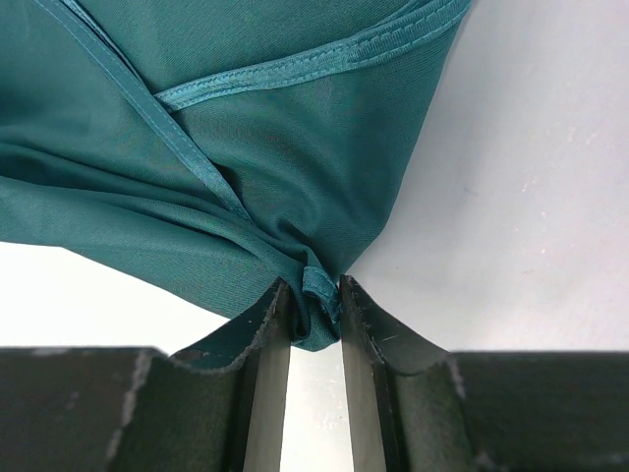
> How far off is pixel <44, 25> from whoever took this picture?
16.9cm
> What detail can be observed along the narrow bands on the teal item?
Lines of stitching run along the narrow bands.
> Give me the range from the camera to pixel <37, 153>.
18.6cm
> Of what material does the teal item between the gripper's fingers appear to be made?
Thin, soft fabric
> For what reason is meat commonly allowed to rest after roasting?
Resting allows the juices to redistribute, so that less liquid is lost when the meat is carved.
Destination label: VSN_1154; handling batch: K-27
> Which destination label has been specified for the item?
The specified destination label is VSN_1154.
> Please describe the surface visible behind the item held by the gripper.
The surface is plain and white, with a greyish shadow on the right-hand side.
> How far is pixel <236, 85> to the napkin seen at <226, 147>?
2.4cm
